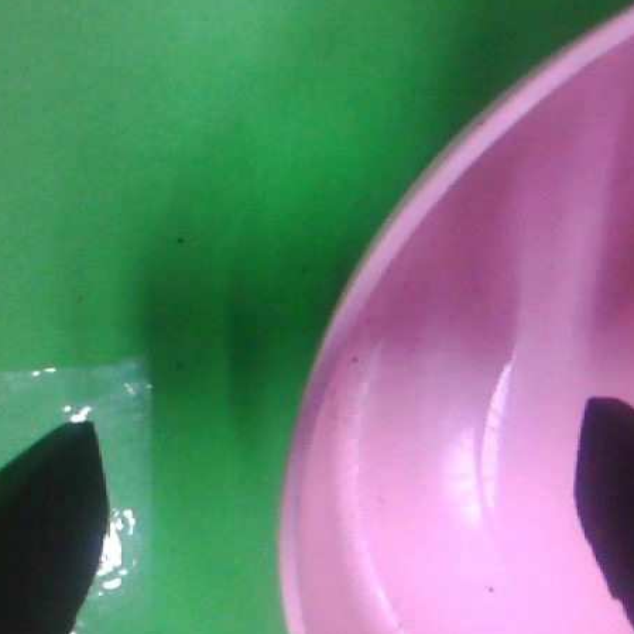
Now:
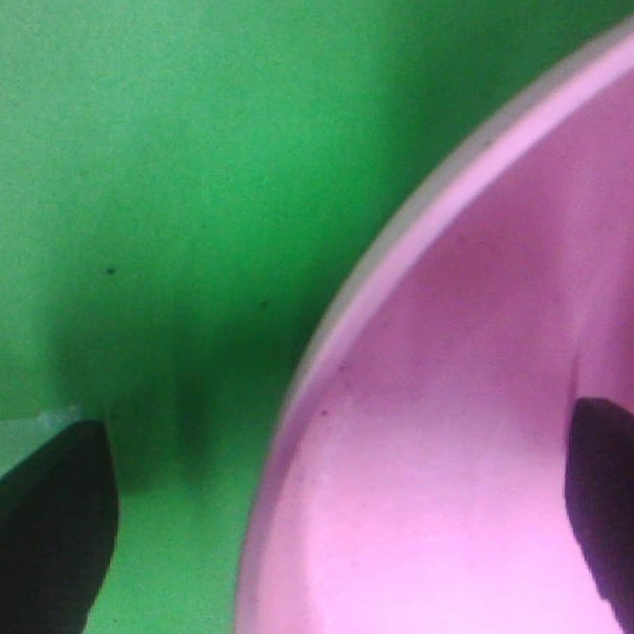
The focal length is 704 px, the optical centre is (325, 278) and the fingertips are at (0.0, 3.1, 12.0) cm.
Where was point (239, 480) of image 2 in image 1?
[281, 422]
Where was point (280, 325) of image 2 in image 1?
[317, 287]
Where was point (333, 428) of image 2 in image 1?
[363, 374]
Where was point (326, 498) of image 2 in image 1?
[357, 436]
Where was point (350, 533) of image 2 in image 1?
[377, 470]
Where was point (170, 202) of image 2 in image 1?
[229, 184]
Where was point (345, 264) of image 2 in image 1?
[367, 235]
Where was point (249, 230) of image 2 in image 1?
[293, 207]
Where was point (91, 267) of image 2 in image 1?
[163, 237]
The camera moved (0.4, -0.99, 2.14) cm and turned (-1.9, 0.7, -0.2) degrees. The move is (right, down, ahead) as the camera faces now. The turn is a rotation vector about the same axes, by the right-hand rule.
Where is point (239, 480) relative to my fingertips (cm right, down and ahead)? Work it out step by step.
Same point in image 1: (281, 422)
Lens distortion: small
With the camera's turn undone = (281, 422) rotated by (1.9, -0.7, 0.2) degrees = (272, 398)
Shift in y = 398 - 480 = -82 px
Pixels from centre = 398 - 278 = 120 px
Depth = (focal length * move down - pixels from centre * move ahead) / shift = (704 * (-0.99) - 120 * 2.14) / (-82) = (-696.96 - 256.8) / (-82) = -953.76 / (-82) = 11.6 cm
Right of the camera = (x - centre x) * depth / focal length = (239 - 325) * 11.6 / 704 = -1.4 cm
Down from the camera = (y - centre y) * depth / focal length = (480 - 278) * 11.6 / 704 = 3.3 cm
Offset = (right, down, depth) - fingertips = (-1.4, 3.3, 11.6) - (0.0, 3.1, 12.0) = (-1.4, 0.2, -0.4) cm
Is that point where the fingertips would close? yes
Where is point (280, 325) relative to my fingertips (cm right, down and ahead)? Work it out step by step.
Same point in image 1: (317, 287)
Lens distortion: small
With the camera's turn undone = (317, 287) rotated by (1.9, -0.7, 0.2) degrees = (308, 264)
Shift in y = 264 - 325 = -61 px
Pixels from centre = 264 - 278 = -14 px
Depth = (focal length * move down - pixels from centre * move ahead) / shift = (704 * (-0.99) - (-14) * 2.14) / (-61) = (-696.96 - (-29.96)) / (-61) = -667 / (-61) = 10.9 cm
Right of the camera = (x - centre x) * depth / focal length = (280 - 325) * 10.9 / 704 = -0.7 cm
Down from the camera = (y - centre y) * depth / focal length = (325 - 278) * 10.9 / 704 = 0.7 cm
Offset = (right, down, depth) - fingertips = (-0.7, 0.7, 10.9) - (0.0, 3.1, 12.0) = (-0.7, -2.4, -1.1) cm
Is that point where the fingertips would close? no
